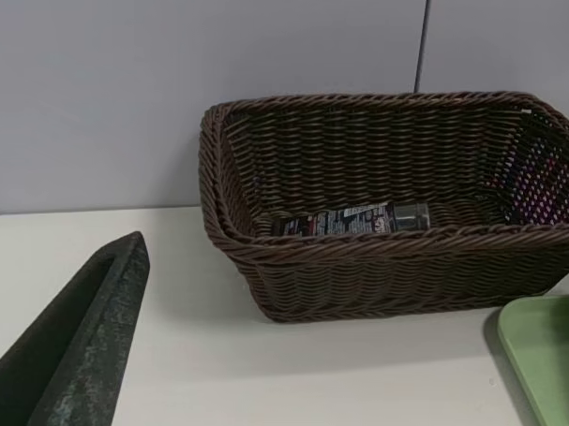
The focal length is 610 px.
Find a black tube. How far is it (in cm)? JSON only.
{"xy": [351, 218], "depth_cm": 54.2}
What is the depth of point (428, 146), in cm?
53.9
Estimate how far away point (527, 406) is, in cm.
40.0
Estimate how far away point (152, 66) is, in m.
0.48
